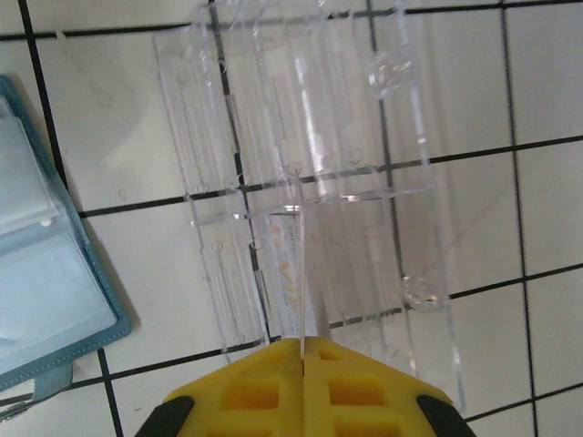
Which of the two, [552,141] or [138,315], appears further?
[552,141]

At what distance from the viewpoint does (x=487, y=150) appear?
0.256 metres

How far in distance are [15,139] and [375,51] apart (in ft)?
0.707

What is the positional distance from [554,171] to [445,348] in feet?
0.512

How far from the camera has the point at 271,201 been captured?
0.743ft

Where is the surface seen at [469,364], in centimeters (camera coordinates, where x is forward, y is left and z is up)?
(26.8, -13.4, -10.7)

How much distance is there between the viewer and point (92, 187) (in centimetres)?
20.6

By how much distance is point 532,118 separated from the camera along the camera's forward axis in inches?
10.27

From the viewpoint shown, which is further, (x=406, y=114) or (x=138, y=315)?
(x=406, y=114)

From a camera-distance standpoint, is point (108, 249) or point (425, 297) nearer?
point (108, 249)

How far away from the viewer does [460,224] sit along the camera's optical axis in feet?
0.840

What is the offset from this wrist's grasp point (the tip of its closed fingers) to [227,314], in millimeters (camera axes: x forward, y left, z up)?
(134, 42, -24)

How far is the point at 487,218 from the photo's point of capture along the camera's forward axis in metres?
0.260

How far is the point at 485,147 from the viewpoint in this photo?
0.837 feet

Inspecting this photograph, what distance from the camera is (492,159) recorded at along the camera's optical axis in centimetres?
25.7

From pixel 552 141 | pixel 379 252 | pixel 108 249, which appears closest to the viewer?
pixel 108 249

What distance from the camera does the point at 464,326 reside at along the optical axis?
264mm

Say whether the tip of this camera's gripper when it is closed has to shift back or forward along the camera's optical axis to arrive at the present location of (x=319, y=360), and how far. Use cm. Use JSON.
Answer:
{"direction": "back", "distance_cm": 1.8}

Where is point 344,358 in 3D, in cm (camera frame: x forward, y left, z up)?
(7.6, -1.1, -2.9)

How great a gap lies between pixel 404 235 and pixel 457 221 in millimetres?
43

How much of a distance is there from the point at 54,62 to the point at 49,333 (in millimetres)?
151

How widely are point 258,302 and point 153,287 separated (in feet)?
0.213

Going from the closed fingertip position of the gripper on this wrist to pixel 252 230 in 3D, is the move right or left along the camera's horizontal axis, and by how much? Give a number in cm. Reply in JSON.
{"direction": "left", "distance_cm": 2.6}

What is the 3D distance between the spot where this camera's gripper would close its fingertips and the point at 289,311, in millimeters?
144

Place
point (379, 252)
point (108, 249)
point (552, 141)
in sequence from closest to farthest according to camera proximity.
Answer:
1. point (108, 249)
2. point (379, 252)
3. point (552, 141)

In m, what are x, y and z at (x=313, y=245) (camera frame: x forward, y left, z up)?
(0.229, -0.014, -0.015)

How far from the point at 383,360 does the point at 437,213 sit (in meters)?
0.110
